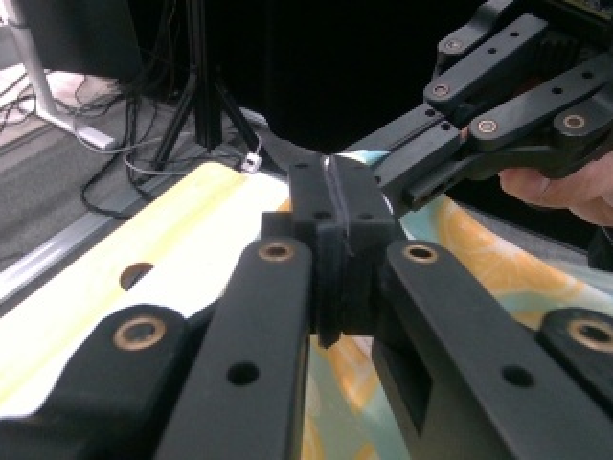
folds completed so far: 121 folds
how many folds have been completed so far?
121 folds have been completed so far.
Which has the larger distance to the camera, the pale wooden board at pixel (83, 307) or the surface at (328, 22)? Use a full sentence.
From the camera's viewpoint, the farther of the pale wooden board at pixel (83, 307) and the surface at (328, 22) is the surface at (328, 22).
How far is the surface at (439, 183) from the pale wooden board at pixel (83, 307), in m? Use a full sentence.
The 3D distance between the surface at (439, 183) and the pale wooden board at pixel (83, 307) comes to 0.473 meters.
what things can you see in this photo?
black grippers, patterned cloth, pale board, cables, black stand, fingers
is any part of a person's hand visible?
yes, some fingers show at the right edge.
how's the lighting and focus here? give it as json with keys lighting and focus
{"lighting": "bright on the board, very dark in the background", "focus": "a bit soft"}
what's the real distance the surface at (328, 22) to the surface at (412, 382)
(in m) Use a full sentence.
The 3D distance between the surface at (328, 22) and the surface at (412, 382) comes to 1.441 meters.
